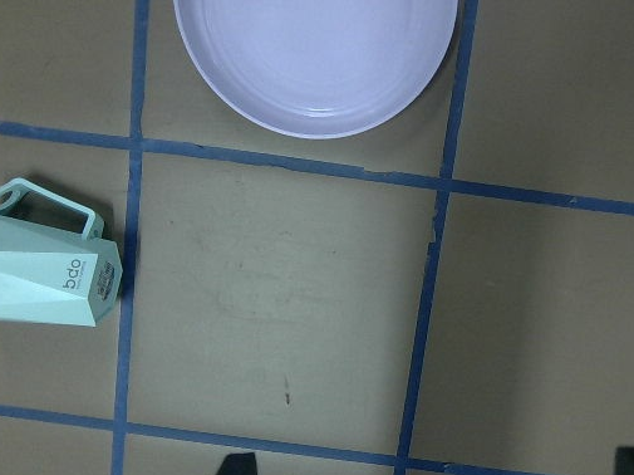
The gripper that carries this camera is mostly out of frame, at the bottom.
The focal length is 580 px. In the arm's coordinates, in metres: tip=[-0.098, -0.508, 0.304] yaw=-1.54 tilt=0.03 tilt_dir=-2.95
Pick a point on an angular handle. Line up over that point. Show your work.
Angular handle: pixel (14, 191)
Where the gripper would land: (404, 271)
Error right in the image ≈ -0.302 m
Error up in the image ≈ 0.072 m
Image right, in the arm's axes = (cos(yaw), sin(yaw)) = (cos(-1.54), sin(-1.54)) = (0.031, -1.000)
Image up, in the arm's axes = (-sin(yaw), cos(yaw)) = (1.000, 0.031)
Move = error right × image right + error up × image up = -0.302 × (0.031, -1.000) + 0.072 × (1.000, 0.031) = (0.063, 0.304) m
Goal = tip + move = (-0.098, -0.508) + (0.063, 0.304) = (-0.035, -0.204) m
Length of the move = √(0.063² + 0.304²) = 0.310 m
Already lined up (within 0.02 m)? 0.310 ≥ 0.02, so no
